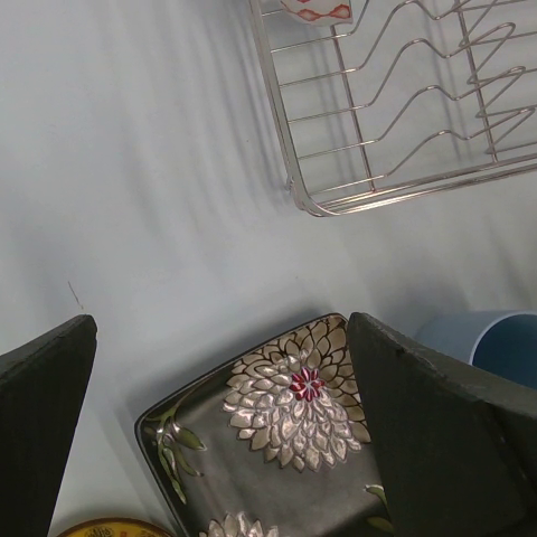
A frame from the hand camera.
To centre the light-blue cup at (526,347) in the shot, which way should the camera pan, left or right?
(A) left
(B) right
B
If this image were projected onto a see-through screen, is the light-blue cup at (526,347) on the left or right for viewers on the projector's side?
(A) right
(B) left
A
